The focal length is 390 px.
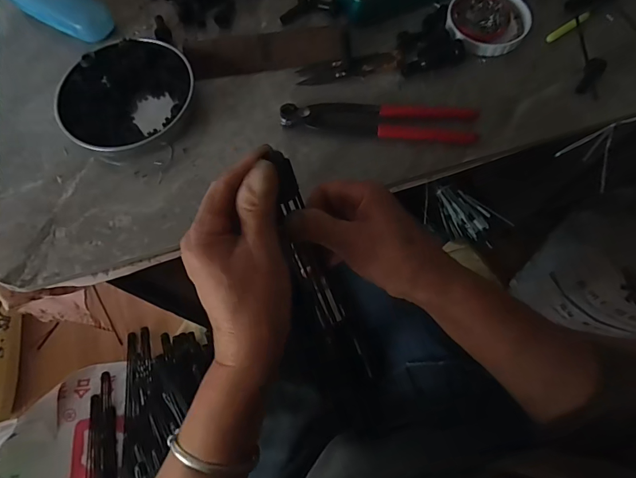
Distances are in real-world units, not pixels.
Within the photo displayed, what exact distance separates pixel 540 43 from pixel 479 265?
800 mm

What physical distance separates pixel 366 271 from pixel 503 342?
0.109 meters

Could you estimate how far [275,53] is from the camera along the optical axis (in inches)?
17.05

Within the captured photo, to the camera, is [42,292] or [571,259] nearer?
[42,292]

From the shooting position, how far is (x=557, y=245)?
953 mm

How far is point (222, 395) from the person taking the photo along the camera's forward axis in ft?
0.760

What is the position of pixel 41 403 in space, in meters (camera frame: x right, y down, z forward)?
(-0.724, 0.430, 1.028)

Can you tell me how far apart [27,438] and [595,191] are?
1.438m

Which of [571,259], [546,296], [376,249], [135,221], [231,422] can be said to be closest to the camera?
[231,422]

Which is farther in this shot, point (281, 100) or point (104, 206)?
point (281, 100)

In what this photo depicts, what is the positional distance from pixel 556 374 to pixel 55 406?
3.943ft

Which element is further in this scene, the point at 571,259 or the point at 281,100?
the point at 571,259

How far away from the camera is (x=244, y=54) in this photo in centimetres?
43.3

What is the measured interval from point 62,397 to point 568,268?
52.83 inches

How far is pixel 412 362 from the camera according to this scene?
49.1cm

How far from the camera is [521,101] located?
420mm

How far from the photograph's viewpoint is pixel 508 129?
0.414 meters

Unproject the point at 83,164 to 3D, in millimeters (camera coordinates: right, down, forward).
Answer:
(-245, -78, 406)

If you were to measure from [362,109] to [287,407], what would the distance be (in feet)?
1.118

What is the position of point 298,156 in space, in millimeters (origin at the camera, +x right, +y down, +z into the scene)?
(-20, -83, 395)

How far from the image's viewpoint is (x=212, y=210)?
0.782 feet

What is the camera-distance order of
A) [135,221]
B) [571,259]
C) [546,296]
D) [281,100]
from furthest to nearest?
[546,296] → [571,259] → [281,100] → [135,221]

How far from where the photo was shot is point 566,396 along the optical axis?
0.903ft
